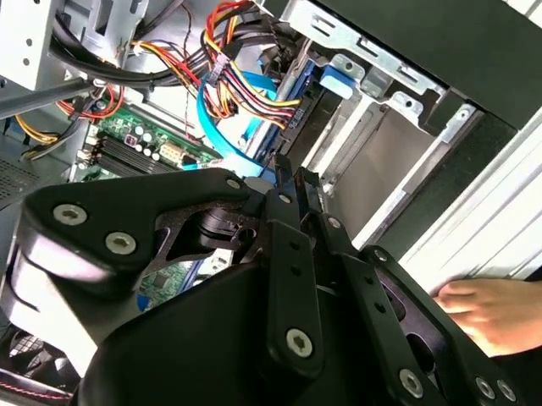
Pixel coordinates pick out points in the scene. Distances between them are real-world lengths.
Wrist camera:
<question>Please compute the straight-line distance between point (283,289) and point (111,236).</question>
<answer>3.8 cm</answer>
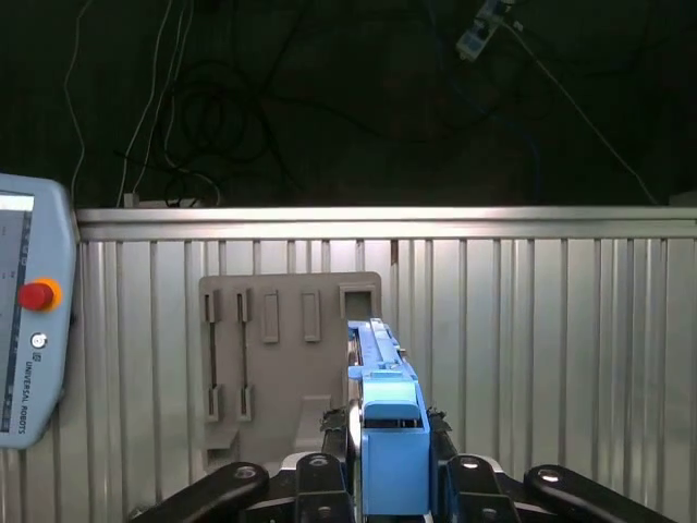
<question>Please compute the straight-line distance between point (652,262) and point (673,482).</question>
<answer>26.7 cm</answer>
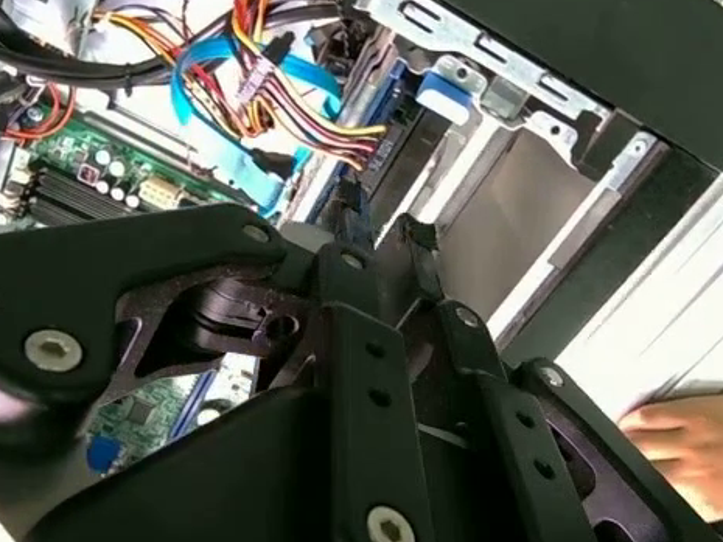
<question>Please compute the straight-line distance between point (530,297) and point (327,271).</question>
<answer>12.4 cm</answer>
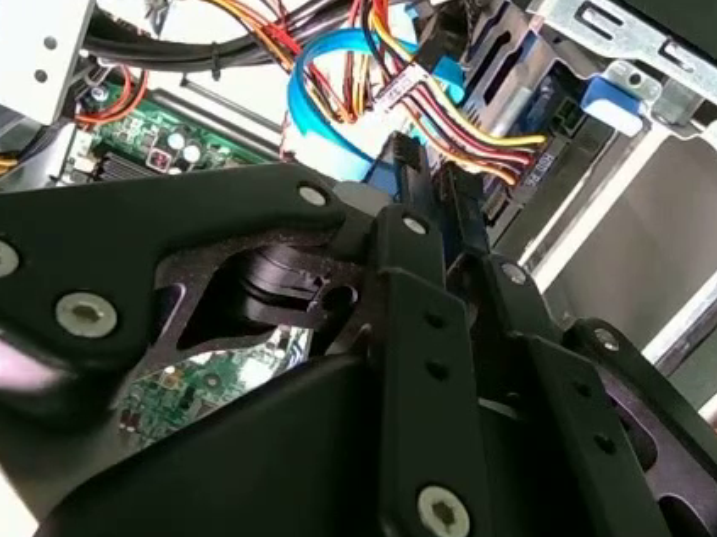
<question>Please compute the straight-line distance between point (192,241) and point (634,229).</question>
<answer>25.0 cm</answer>
